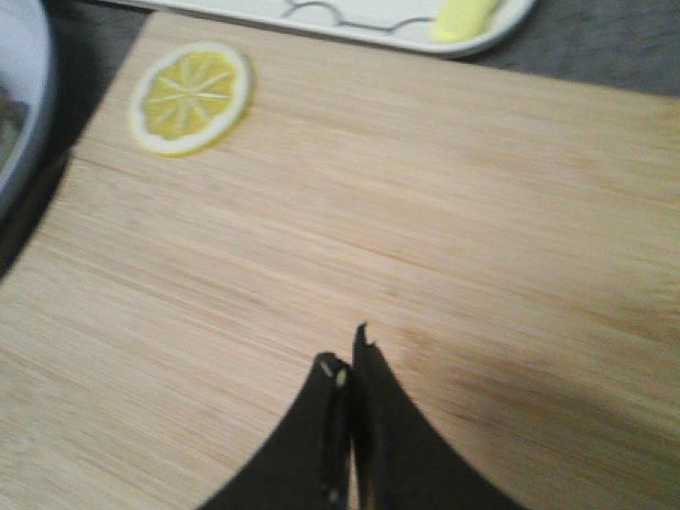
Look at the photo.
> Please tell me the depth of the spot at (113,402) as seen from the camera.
Approx. 214 millimeters.
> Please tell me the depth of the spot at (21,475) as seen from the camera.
Approx. 213 millimeters.
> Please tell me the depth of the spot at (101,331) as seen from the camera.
Approx. 224 millimeters.
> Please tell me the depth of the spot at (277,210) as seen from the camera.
Approx. 221 millimeters.
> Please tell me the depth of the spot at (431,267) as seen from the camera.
Approx. 199 millimeters.
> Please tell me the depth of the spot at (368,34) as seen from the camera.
Approx. 238 millimeters.
